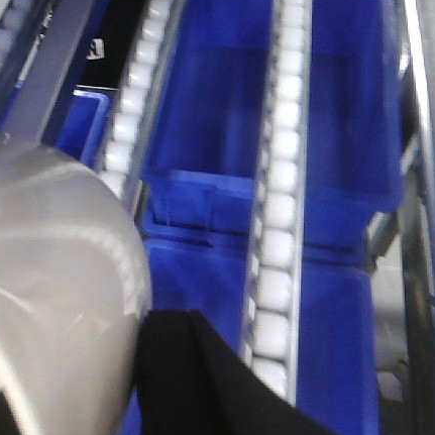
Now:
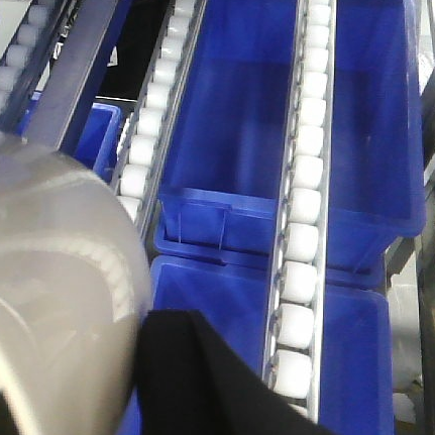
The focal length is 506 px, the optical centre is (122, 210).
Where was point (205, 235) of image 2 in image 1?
[192, 218]
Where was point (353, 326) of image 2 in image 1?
[337, 302]
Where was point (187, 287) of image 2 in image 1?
[175, 269]
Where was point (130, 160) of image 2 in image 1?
[114, 137]
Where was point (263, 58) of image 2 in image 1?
[247, 44]
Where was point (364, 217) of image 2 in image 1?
[345, 194]
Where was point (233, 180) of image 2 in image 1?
[219, 163]
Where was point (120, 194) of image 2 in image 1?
[105, 169]
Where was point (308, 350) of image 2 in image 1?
[286, 310]
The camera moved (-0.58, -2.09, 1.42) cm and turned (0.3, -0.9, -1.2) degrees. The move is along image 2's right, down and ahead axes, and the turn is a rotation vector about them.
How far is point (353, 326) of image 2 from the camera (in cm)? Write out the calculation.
In image 1: (337, 302)
Lens distortion: small
Without the rotation = (337, 302) rotated by (-0.3, 0.9, 1.2) degrees = (345, 310)
Shift in y = 310 - 326 = -16 px
Pixels from centre = 310 - 210 = 100 px
Depth = (focal length * move down - pixels from centre * move ahead) / shift = (506 * (-2.09) - 100 * 1.42) / (-16) = (-1057.54 - 142) / (-16) = -1199.54 / (-16) = 75.0 cm
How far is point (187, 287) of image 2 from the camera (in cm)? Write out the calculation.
In image 1: (175, 269)
Lens distortion: small
Without the rotation = (175, 269) rotated by (-0.3, 0.9, 1.2) degrees = (182, 273)
Shift in y = 273 - 287 = -14 px
Pixels from centre = 273 - 210 = 63 px
Depth = (focal length * move down - pixels from centre * move ahead) / shift = (506 * (-2.09) - 63 * 1.42) / (-14) = (-1057.54 - 89.46) / (-14) = -1147 / (-14) = 81.9 cm
